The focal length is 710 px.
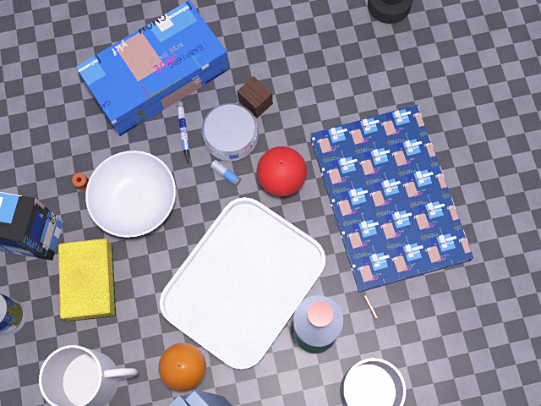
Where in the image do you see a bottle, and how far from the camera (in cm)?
(317,324), 83.7 cm

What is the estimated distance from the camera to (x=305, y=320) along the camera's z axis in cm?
86.8

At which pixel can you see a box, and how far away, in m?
(155, 67), 1.086 m

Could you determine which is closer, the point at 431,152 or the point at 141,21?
the point at 431,152

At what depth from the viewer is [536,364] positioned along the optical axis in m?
1.006

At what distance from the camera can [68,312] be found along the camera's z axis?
1.006 m

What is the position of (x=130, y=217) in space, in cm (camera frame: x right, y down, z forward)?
(-21.1, 2.2, 107.9)

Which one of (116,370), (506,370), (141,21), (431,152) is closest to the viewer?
(116,370)

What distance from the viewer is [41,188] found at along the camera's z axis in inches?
43.31

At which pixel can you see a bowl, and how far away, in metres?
(130,194), 1.089 metres

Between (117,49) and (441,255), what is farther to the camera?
(117,49)

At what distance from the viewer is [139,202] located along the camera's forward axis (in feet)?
3.560

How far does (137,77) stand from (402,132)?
1.347 ft

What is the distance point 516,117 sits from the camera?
3.647 feet

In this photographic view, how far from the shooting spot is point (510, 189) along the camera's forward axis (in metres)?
1.079

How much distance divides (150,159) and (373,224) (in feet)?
1.131

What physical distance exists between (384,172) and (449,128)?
137 mm

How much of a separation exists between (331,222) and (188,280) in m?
0.230

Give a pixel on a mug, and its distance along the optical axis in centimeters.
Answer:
(80, 377), 101.4 centimeters

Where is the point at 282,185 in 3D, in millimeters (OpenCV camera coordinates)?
(18, -25, 1031)

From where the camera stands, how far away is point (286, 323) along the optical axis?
1.013 meters
